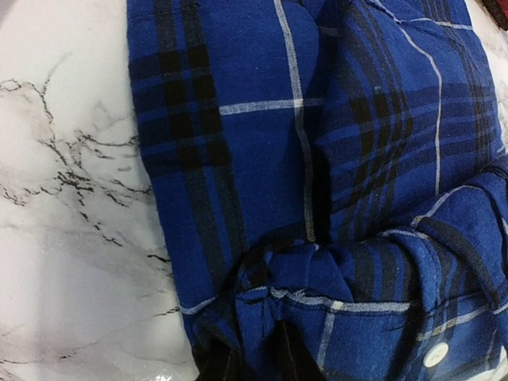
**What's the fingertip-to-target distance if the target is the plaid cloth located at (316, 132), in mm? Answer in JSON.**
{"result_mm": 80}

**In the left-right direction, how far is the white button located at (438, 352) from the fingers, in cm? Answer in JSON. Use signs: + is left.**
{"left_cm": -7.5}

